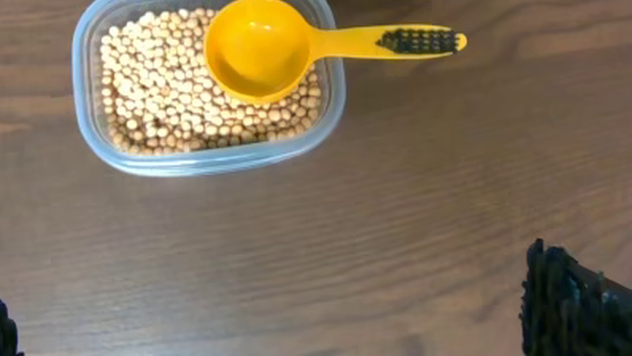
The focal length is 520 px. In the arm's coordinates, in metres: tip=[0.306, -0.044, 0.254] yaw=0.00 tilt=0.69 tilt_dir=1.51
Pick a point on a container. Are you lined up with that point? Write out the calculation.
Container: at (89, 86)
Where the gripper would land if it went straight down: (231, 283)
Gap right in the image ~ -0.087 m
Gap up in the image ~ 0.114 m
Image right, in the arm's axes = (cos(yaw), sin(yaw)) = (cos(0.00), sin(0.00)) = (1.000, 0.000)
Image up, in the arm's axes = (-sin(yaw), cos(yaw)) = (0.000, 1.000)
Move = gap right * image right + gap up * image up = -0.087 * (1.000, 0.000) + 0.114 * (0.000, 1.000) = (-0.087, 0.114) m
Target = tip + move = (0.306, -0.044) + (-0.087, 0.114) = (0.219, 0.070) m
Distance to move = sqrt((-0.087)**2 + 0.114**2) = 0.143 m
Lined up (within 0.02 m)? 0.143 >= 0.02, so no
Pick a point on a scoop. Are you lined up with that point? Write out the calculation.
Scoop: at (258, 48)
Where the gripper would land if it went straight down: (231, 283)
Gap right in the image ~ 0.014 m
Gap up in the image ~ 0.142 m
Image right, in the arm's axes = (cos(yaw), sin(yaw)) = (cos(0.00), sin(0.00)) = (1.000, 0.000)
Image up, in the arm's axes = (-sin(yaw), cos(yaw)) = (0.000, 1.000)
Move = gap right * image right + gap up * image up = 0.014 * (1.000, 0.000) + 0.142 * (0.000, 1.000) = (0.014, 0.142) m
Target = tip + move = (0.306, -0.044) + (0.014, 0.142) = (0.320, 0.098) m
Distance to move = sqrt(0.014**2 + 0.142**2) = 0.143 m
Lined up (within 0.02 m)? 0.143 >= 0.02, so no
